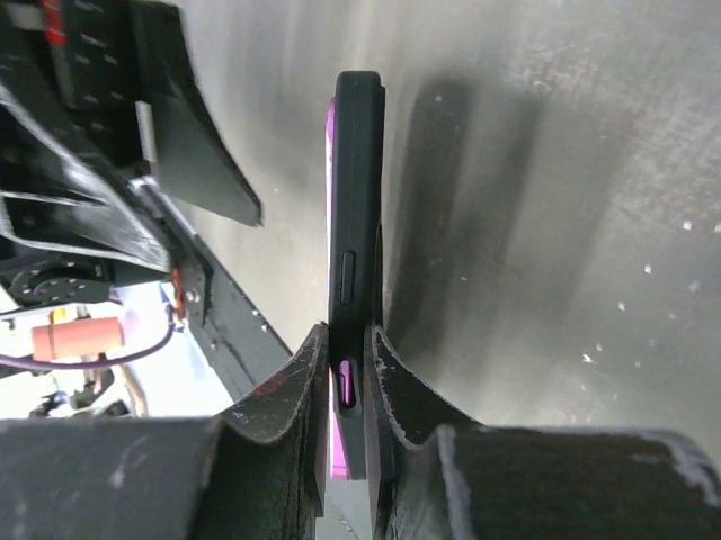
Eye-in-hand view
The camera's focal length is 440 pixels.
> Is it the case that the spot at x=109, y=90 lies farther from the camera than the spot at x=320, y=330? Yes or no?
yes
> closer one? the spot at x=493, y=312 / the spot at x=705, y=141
Should be the spot at x=705, y=141.
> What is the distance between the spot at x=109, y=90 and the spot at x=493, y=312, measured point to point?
Around 212 millimeters.
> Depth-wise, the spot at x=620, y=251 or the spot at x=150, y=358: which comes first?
It looks like the spot at x=620, y=251 is nearer.
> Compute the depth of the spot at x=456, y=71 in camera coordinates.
It's 166 millimeters away.
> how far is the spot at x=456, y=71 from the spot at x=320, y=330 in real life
Roughly 110 millimeters.
